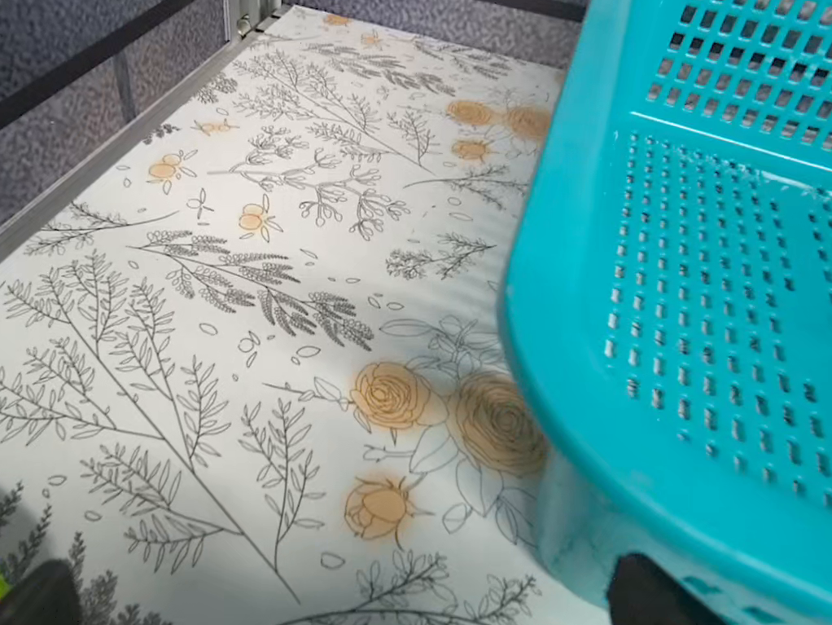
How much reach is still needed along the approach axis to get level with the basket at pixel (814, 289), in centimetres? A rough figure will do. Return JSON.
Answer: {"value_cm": 15}
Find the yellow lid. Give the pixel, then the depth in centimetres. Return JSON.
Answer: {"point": null, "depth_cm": null}
